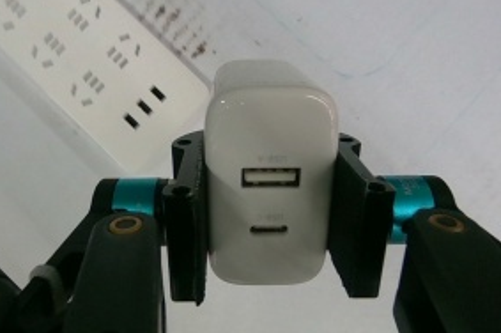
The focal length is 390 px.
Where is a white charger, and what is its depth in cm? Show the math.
Location: (269, 130)
Opposite edges: (208, 172), (331, 172)
Size in pixels = 331 - 208 = 123 px
True size ≈ 3.1 cm
Depth = focal length * true size / size in pixels = 390 * 3.1 / 123 = 9.8 cm
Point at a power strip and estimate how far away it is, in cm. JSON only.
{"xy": [110, 75], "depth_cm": 28.3}
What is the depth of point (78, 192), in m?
0.308
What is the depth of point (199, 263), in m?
0.088
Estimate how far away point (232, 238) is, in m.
0.101
